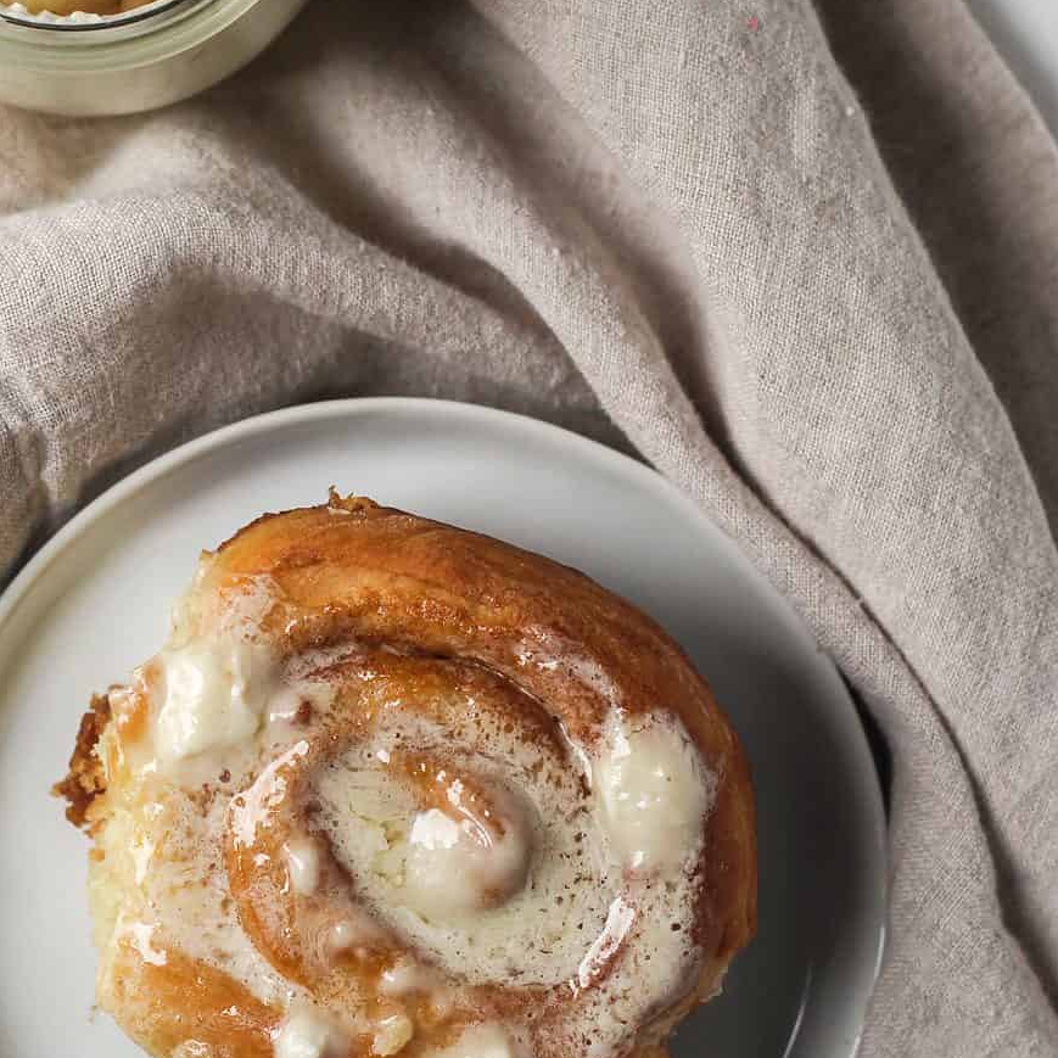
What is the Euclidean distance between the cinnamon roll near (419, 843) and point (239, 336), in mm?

Around 92mm, point to point.

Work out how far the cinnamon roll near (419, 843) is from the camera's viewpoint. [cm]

Close to 44.5cm.

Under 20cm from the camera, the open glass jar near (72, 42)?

No.

